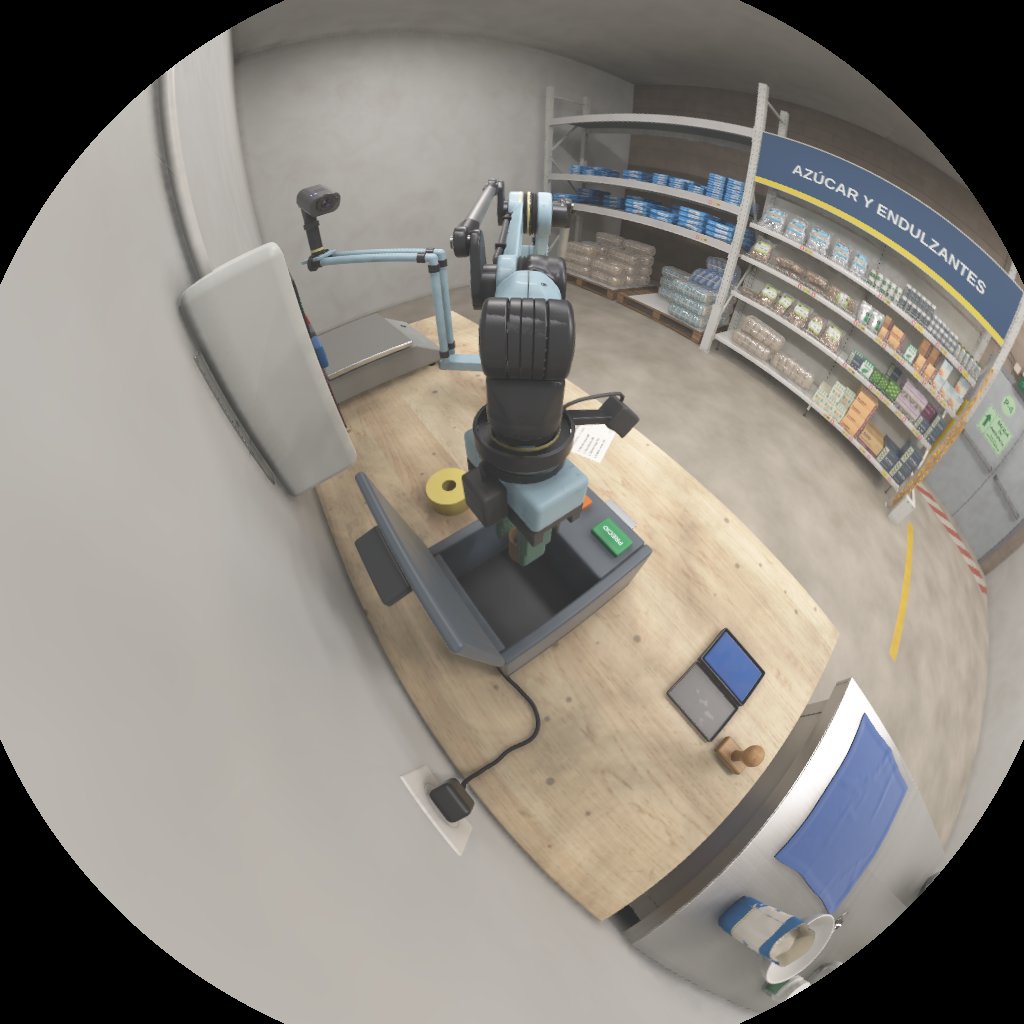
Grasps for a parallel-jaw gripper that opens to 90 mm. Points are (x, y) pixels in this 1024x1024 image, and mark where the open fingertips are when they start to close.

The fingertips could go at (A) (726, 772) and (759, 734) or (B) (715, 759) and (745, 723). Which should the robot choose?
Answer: A

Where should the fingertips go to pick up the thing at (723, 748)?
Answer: [[730, 775], [758, 736]]

